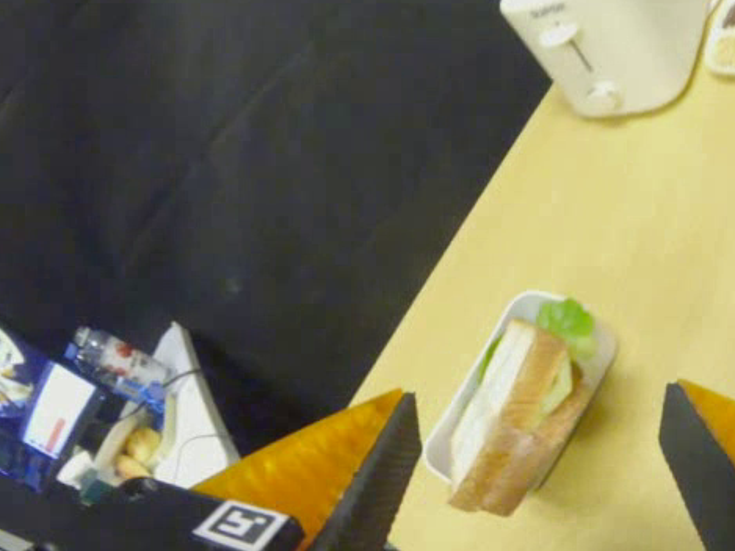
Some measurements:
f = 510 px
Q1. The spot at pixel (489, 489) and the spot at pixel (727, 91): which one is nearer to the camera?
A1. the spot at pixel (489, 489)

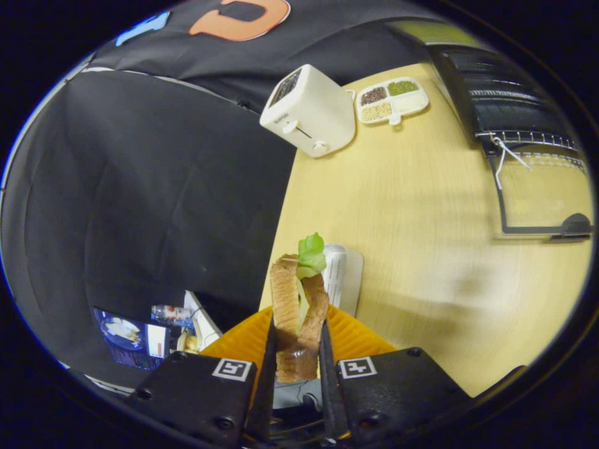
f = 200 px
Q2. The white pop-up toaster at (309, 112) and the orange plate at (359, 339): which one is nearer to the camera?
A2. the orange plate

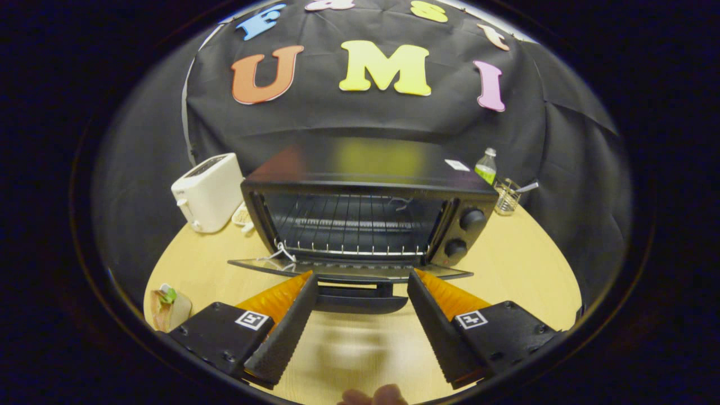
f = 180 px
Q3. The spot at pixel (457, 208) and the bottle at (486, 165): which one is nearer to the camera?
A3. the spot at pixel (457, 208)

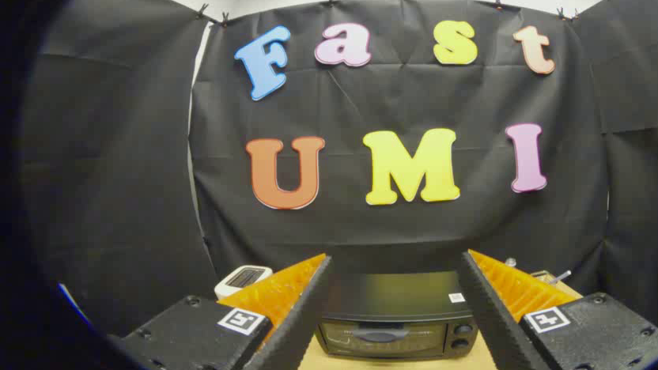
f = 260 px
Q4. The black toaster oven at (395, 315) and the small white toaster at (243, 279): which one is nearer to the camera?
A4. the black toaster oven

